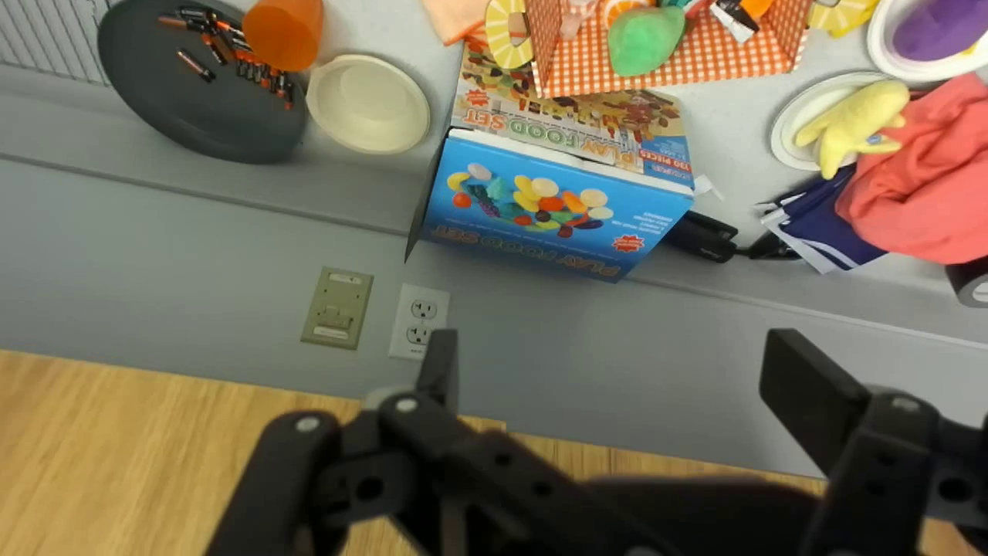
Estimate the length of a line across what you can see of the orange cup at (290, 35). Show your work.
Physical size: about 7.9 cm
Endpoints: (245, 35), (321, 35)
Size in the image = 321 - 245 = 76 px
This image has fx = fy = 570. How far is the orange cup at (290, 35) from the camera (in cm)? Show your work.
Depth = focal length * physical size / size in the image = 570 * 7.9 / 76 = 59.2 cm
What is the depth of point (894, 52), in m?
0.614
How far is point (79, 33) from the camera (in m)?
0.709
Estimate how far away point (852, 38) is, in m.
0.626
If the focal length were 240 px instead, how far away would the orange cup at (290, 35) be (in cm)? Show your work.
Depth = focal length * physical size / size in the image = 240 * 7.9 / 76 = 24.9 cm
